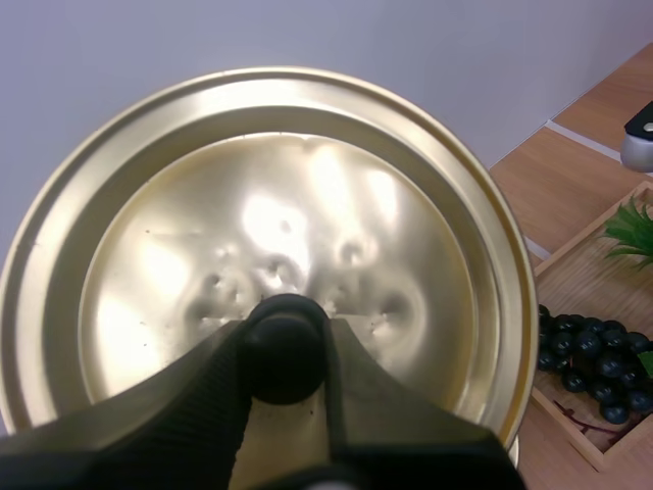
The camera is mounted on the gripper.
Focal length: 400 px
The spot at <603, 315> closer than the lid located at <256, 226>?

no

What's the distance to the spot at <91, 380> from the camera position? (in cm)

15.0 cm.

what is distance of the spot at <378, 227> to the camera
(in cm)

Depth: 16.3 cm.

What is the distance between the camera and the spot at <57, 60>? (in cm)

22.1 cm from the camera.

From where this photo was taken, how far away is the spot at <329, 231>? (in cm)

That's 16.2 cm.

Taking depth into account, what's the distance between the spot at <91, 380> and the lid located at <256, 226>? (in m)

approx 0.086 m

